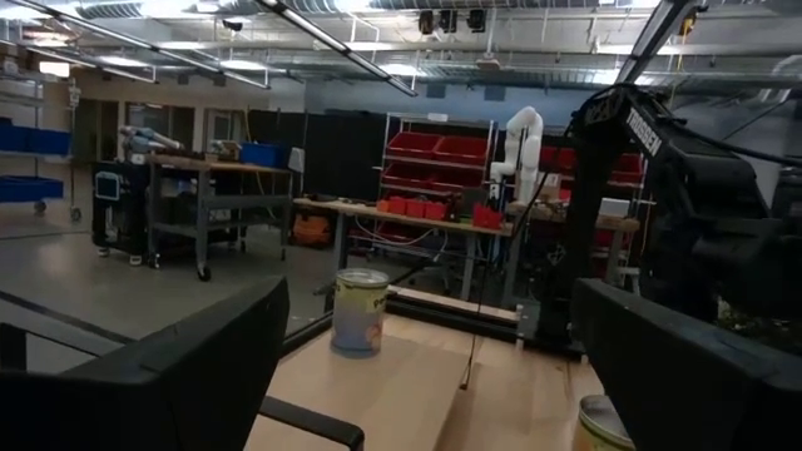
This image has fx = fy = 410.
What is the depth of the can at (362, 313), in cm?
51.0
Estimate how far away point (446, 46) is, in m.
4.606
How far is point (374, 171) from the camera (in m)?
4.360
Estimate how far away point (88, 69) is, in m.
4.950
